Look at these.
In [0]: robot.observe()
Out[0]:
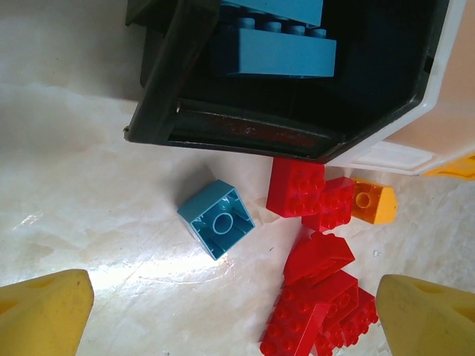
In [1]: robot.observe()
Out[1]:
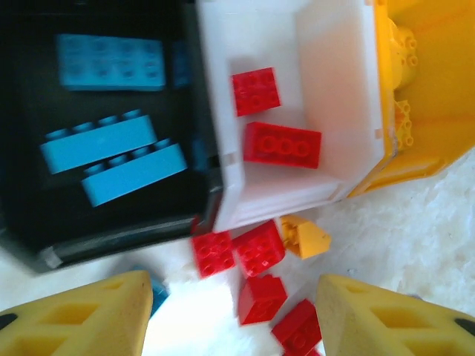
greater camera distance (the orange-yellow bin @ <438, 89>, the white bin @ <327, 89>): The orange-yellow bin.
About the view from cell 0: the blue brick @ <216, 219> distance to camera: 17 centimetres.
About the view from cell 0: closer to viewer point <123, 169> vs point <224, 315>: Point <123, 169>.
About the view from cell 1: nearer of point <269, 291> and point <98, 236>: Point <98, 236>.
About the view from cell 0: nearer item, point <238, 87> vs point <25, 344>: Point <25, 344>.
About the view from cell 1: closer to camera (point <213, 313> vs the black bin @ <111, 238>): The black bin @ <111, 238>.
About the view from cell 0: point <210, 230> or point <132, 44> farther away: Point <210, 230>.
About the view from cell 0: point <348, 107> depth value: 16 centimetres.
